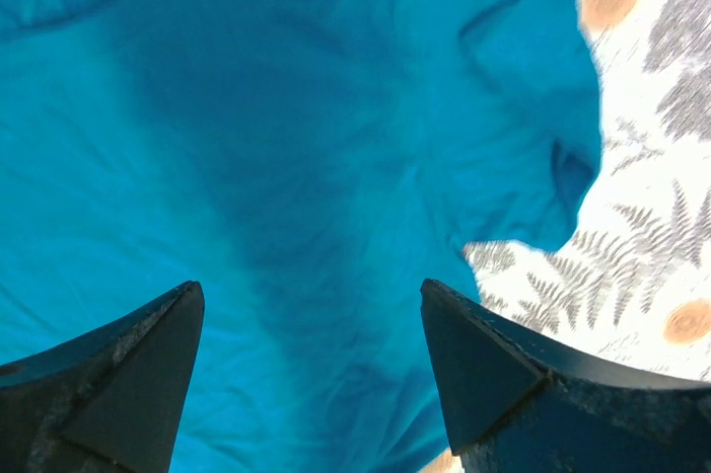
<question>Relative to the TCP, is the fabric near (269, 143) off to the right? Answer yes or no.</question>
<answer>No.</answer>
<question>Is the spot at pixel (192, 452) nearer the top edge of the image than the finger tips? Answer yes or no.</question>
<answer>No.</answer>
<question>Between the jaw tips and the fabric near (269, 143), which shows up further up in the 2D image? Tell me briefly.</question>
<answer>In the 2D image, the fabric near (269, 143) appears further up.</answer>
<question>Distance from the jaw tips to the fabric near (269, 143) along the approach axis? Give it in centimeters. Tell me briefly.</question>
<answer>11.2cm from the fingertips.</answer>
